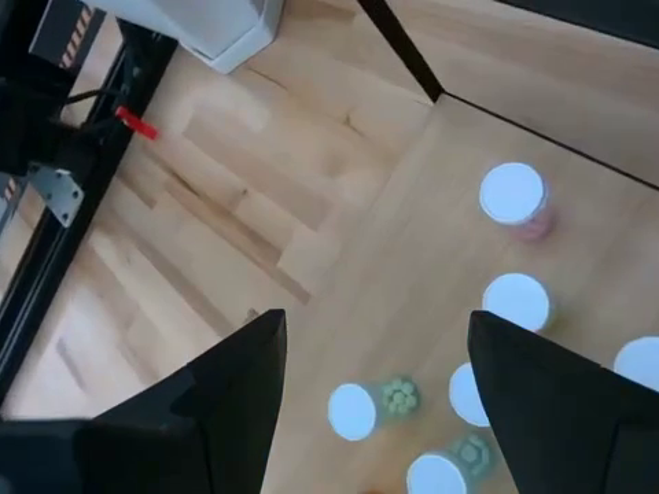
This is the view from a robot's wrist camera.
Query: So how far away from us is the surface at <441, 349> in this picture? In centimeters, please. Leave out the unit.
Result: 25.5
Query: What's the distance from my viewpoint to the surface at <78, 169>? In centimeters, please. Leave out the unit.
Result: 51.7
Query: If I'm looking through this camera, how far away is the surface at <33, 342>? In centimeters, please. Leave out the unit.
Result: 57.7
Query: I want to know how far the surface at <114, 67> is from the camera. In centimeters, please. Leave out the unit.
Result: 53.2
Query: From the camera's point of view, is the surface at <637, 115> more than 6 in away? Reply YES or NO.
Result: YES
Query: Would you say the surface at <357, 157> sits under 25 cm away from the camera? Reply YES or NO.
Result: NO
